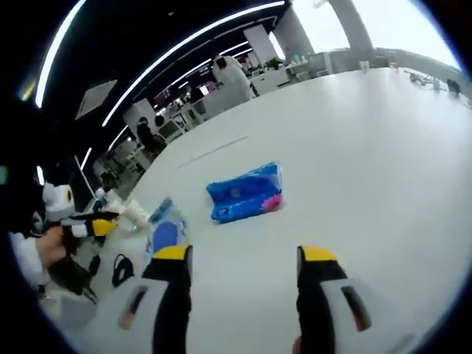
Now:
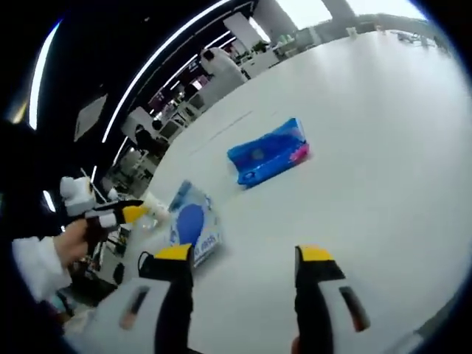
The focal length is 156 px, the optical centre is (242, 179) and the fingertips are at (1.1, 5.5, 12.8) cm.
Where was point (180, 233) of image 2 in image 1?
[155, 246]
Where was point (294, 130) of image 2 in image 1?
[273, 177]
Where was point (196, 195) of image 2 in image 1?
[174, 214]
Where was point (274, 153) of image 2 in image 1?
[250, 195]
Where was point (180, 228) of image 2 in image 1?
[155, 242]
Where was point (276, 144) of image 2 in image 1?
[254, 185]
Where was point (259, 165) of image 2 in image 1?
[235, 204]
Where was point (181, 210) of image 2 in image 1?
[159, 225]
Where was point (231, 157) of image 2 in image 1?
[210, 191]
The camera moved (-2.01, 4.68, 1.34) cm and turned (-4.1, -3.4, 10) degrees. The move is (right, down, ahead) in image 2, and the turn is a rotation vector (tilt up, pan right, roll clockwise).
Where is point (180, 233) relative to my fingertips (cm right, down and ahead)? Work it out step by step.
Match in image 1: (155, 246)
Lens distortion: too large to triangulate
Depth by eye ~ 28.5 cm
Right of the camera ~ -12.7 cm
Down from the camera ~ 11.0 cm
Offset = (right, down, depth) - fingertips = (-12.7, 11.0, 28.5) - (1.1, 5.5, 12.8) = (-13.8, 5.5, 15.7) cm
Between the fingers? no
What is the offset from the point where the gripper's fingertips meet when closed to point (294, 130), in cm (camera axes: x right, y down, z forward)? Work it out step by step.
Match in image 1: (273, 177)
Lens distortion: too large to triangulate
Depth by eye ~ 23.0 cm
Right of the camera ~ 8.3 cm
Down from the camera ~ -7.7 cm
Offset = (right, down, depth) - fingertips = (8.3, -7.7, 23.0) - (1.1, 5.5, 12.8) = (7.2, -13.2, 10.2) cm
Between the fingers? no
